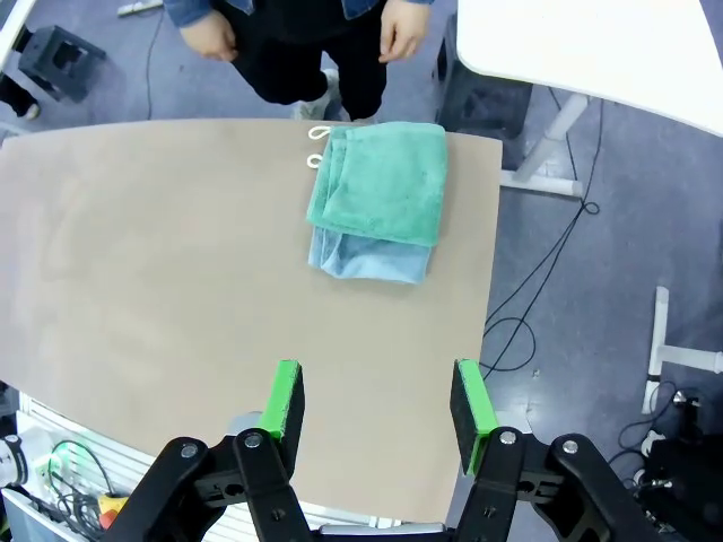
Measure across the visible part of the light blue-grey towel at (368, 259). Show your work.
Physical size ≈ 17.0 cm
Edges: (311, 249), (425, 270)
Size in the image = sqrt((425 - 311)^2 + (270 - 249)^2) = 116 px
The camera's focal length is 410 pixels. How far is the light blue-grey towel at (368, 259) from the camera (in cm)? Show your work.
Distance = focal length * physical size / size in the image = 410 * 17.0 / 116 = 60.1 cm
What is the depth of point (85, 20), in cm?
185.4
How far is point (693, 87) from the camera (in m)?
0.56
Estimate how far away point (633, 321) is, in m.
1.35
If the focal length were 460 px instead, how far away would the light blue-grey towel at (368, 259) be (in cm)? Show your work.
Distance = focal length * physical size / size in the image = 460 * 17.0 / 116 = 67.4 cm
